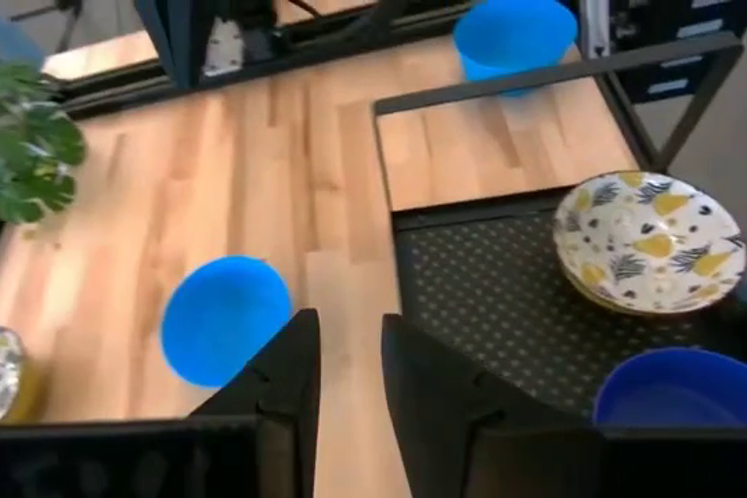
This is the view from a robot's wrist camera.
Q1. How far left/right must the TCP travel to sit in line with the cream pear-print bowl at (646, 234)?
a) left 25.7cm b) right 25.7cm
A1. b

Q2. Forward gap along the tool axis between gripper tips and the cream pear-print bowl at (646, 234)?
a) 12.2cm b) 24.6cm
A2. b

